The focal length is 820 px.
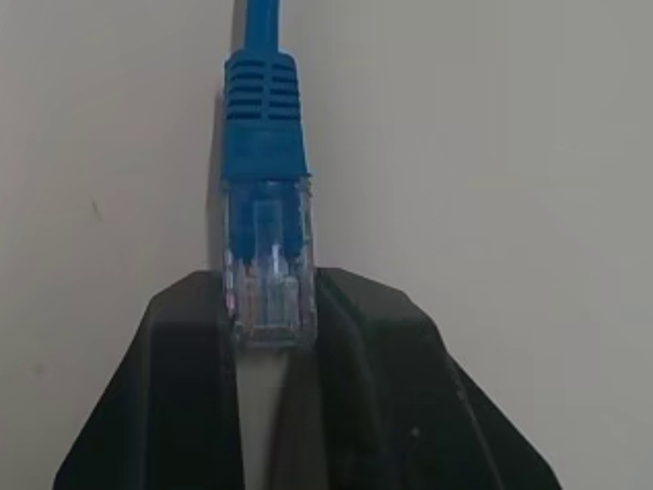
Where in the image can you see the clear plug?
(268, 281)

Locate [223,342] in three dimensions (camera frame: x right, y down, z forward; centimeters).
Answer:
(-1.0, 0.9, 7.4)

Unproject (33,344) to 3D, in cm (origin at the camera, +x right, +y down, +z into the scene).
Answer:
(-3.6, 1.3, 9.7)

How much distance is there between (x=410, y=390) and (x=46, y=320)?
0.165ft

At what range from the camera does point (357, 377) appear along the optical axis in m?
0.07

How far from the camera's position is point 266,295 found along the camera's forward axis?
0.309 feet

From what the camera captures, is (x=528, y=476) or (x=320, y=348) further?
(x=320, y=348)

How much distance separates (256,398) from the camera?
3.82 inches

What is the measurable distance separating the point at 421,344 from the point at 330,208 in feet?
0.13

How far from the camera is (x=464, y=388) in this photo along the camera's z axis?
7.5 centimetres

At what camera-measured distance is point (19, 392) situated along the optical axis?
0.310 feet

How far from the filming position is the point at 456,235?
11.4 cm

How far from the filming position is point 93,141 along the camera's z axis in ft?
0.37

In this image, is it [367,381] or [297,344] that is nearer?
[367,381]

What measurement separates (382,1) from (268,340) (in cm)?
6.4

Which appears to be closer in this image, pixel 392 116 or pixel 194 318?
pixel 194 318

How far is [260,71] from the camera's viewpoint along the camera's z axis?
0.10 meters

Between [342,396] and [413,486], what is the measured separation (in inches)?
0.61
